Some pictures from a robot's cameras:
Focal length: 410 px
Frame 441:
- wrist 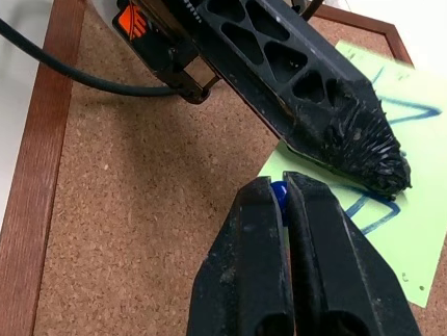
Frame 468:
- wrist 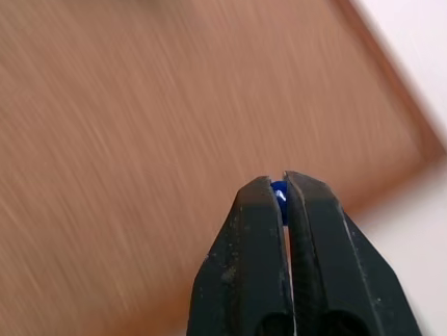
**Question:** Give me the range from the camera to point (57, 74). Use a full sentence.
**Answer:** From the lens, point (57, 74) is about 16.2cm away.

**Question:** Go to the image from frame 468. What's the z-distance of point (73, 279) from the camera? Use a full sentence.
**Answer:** The picture puts point (73, 279) at a depth of 13.8cm.

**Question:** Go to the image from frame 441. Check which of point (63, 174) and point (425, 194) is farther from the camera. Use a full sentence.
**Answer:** Of point (63, 174) and point (425, 194), the one sitting further away is point (63, 174).

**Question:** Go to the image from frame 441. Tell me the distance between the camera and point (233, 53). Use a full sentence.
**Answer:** Measured from the camera, point (233, 53) is 11.3cm away.

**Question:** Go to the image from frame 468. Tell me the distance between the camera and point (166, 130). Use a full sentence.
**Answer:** The picture puts point (166, 130) at a depth of 16.9cm.

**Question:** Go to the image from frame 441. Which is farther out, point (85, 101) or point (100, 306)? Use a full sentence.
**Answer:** Measured from the camera, the farther of point (85, 101) and point (100, 306) is point (85, 101).

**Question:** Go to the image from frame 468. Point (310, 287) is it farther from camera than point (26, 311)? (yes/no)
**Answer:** no

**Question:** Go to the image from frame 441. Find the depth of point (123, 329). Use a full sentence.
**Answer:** Looking through the camera, point (123, 329) is about 16.6cm away.

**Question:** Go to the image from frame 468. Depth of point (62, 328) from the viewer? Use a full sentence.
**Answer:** Point (62, 328) appears at a camera distance of 13.2cm.

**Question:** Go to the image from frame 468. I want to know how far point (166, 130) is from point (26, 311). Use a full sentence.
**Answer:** The actual distance between point (166, 130) and point (26, 311) is close to 8.0cm.

